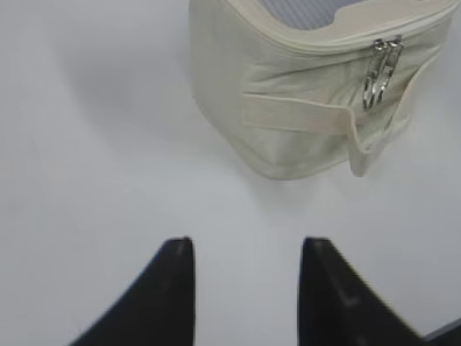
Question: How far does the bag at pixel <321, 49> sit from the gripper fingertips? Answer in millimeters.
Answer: 261 millimeters

